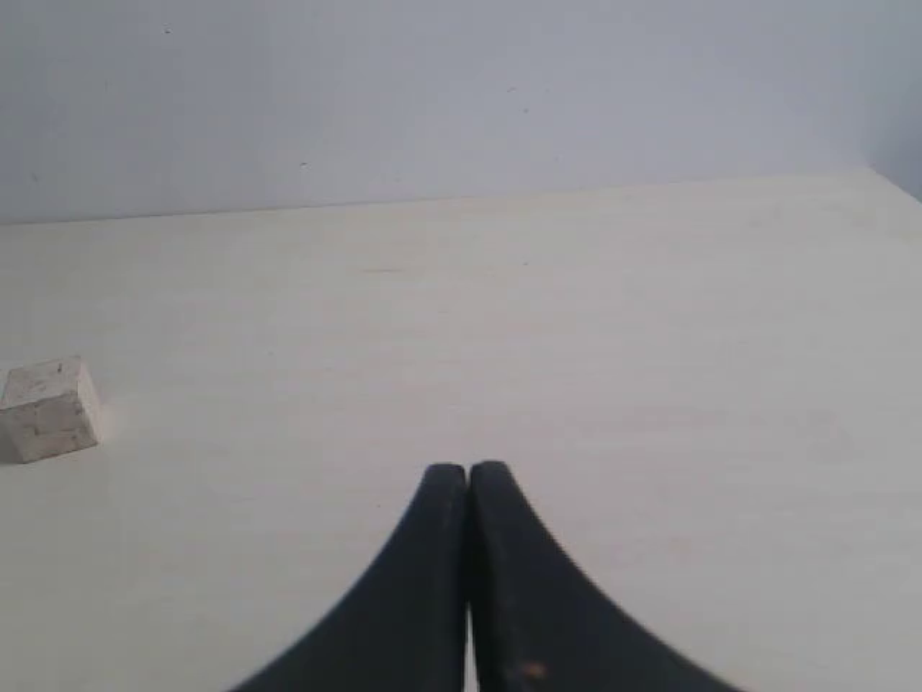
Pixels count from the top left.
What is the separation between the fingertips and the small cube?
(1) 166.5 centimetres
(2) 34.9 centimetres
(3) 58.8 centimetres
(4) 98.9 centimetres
(2)
